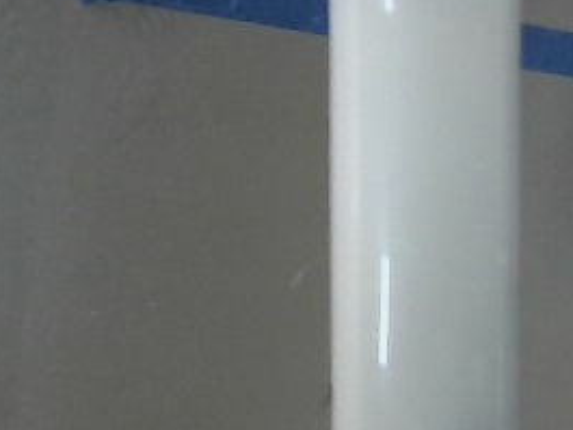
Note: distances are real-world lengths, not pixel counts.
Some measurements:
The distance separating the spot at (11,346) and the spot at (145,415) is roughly 37 mm.
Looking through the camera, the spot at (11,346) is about 244 mm away.
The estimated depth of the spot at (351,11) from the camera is 123 mm.
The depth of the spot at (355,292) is 127 mm.
